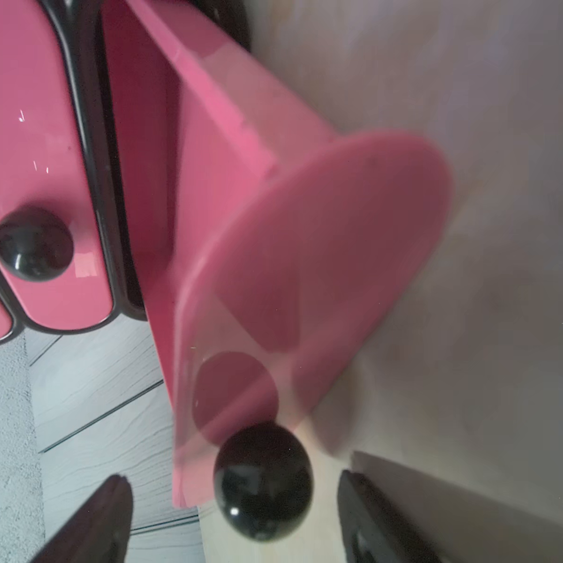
the round black knob width, estimated ... 2.7cm.
the round black knob camera range ... 8.0cm.
